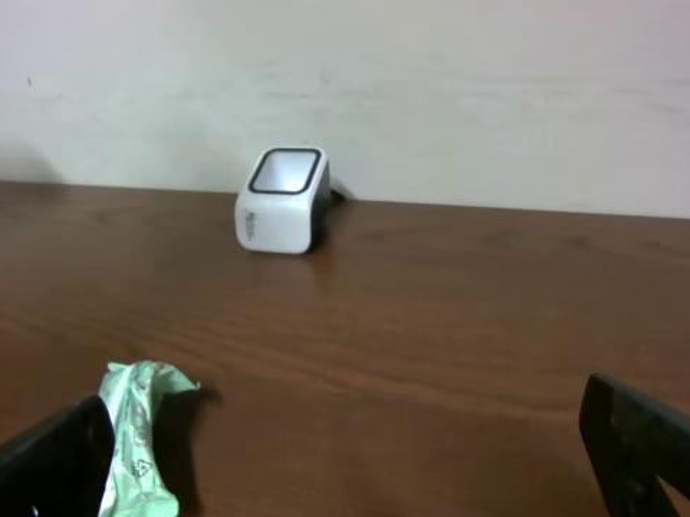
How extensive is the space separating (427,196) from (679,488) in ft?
1.805

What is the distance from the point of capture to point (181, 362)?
37.0 cm

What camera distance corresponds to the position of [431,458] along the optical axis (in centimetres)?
28.4

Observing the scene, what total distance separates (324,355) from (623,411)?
29.7 centimetres

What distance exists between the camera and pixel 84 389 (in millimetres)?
348

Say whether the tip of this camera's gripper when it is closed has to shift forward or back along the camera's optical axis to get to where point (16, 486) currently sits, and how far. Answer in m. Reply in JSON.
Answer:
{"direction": "back", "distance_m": 0.028}

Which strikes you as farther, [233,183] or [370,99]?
[233,183]

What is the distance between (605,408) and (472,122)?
0.505 m

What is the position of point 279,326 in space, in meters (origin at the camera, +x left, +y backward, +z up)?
(0.057, -0.403, -0.059)

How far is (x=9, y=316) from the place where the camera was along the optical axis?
17.23 inches

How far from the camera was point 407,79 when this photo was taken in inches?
21.40

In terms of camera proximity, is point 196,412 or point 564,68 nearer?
point 196,412

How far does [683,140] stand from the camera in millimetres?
497

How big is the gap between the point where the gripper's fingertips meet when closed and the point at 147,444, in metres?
0.213

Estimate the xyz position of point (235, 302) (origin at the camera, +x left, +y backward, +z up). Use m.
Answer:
(0.104, -0.440, -0.041)

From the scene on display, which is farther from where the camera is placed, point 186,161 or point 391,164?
point 186,161

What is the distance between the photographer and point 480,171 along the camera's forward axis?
0.571 m

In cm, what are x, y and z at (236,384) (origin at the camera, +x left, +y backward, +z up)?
(8.1, -34.7, -9.4)

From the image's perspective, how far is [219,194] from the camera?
2.255 feet

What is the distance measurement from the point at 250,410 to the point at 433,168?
1.262ft

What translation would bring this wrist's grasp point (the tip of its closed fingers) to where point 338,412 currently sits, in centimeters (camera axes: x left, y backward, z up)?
(0.2, -22.4, -7.1)

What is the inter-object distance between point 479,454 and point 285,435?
0.122 meters

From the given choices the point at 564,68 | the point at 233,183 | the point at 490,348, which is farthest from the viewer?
the point at 233,183

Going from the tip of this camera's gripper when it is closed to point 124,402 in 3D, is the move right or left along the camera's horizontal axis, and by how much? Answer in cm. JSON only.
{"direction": "left", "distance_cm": 12.9}

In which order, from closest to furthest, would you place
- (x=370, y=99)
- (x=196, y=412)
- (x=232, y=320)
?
(x=196, y=412) < (x=232, y=320) < (x=370, y=99)

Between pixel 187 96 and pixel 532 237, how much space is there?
481 millimetres

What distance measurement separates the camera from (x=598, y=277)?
0.443 m
